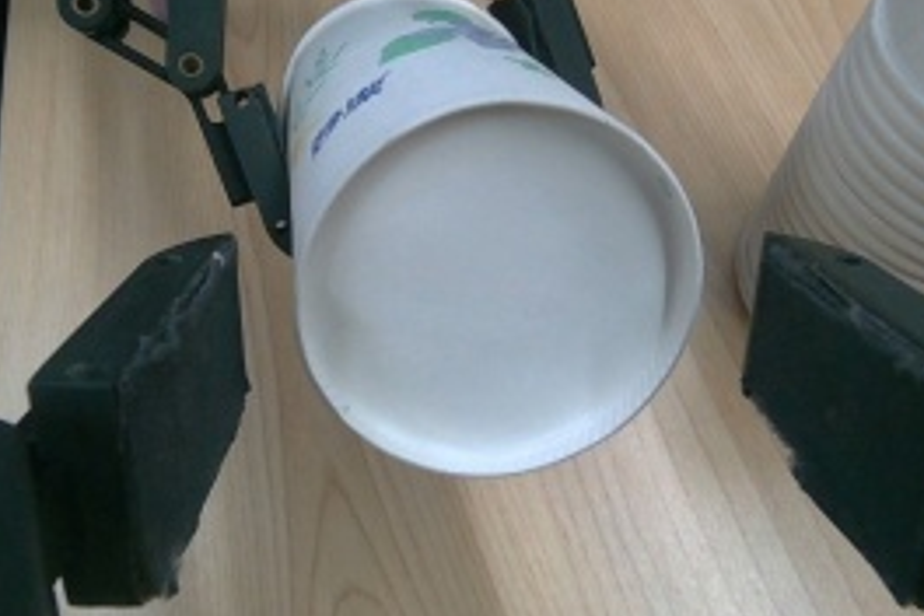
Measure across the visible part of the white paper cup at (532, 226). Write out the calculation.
Actual size ~ 5.1 cm
Endpoints: (297, 241), (692, 217)
Size in the image = sqrt((692 - 297)**2 + (241 - 217)**2) = 396 px
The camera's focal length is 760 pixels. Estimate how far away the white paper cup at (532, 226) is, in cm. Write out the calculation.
Depth = focal length * actual size / size in the image = 760 * 5.1 / 396 = 9.8 cm
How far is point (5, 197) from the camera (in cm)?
27.2
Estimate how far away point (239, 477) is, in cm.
21.3
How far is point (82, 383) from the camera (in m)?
0.064
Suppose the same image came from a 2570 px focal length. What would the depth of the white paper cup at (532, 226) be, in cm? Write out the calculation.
Depth = focal length * actual size / size in the image = 2570 * 5.1 / 396 = 33.1 cm
